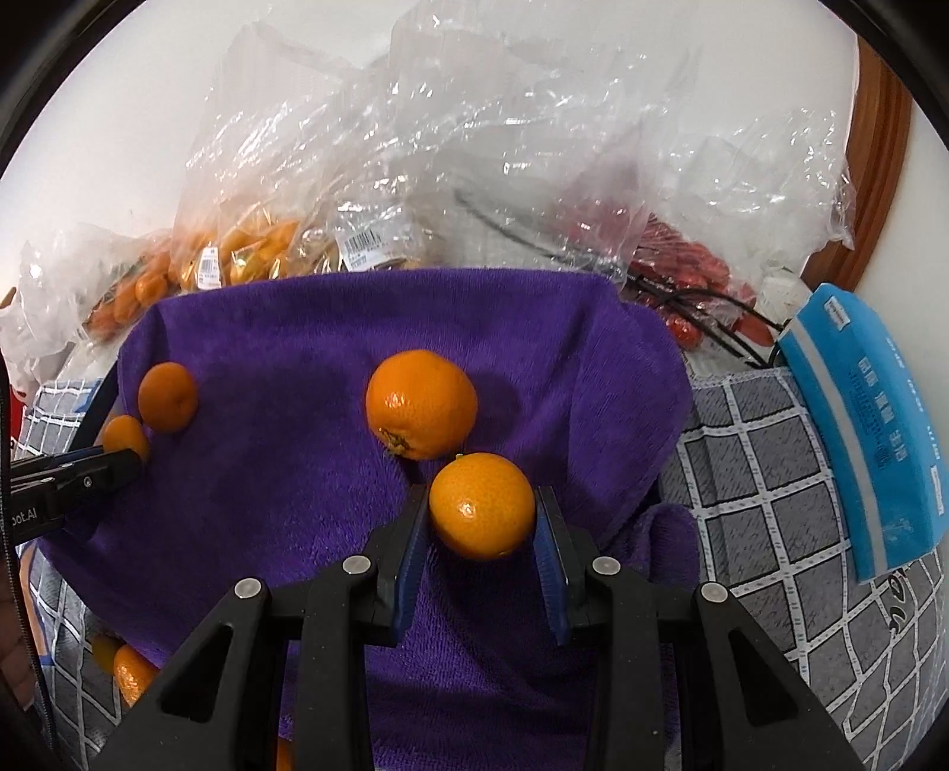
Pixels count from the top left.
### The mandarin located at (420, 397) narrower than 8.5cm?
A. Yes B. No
A

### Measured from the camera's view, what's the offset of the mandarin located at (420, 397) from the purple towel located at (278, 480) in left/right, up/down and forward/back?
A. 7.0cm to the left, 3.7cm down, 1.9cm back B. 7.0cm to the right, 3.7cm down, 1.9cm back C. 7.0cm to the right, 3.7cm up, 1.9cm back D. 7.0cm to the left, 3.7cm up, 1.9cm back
C

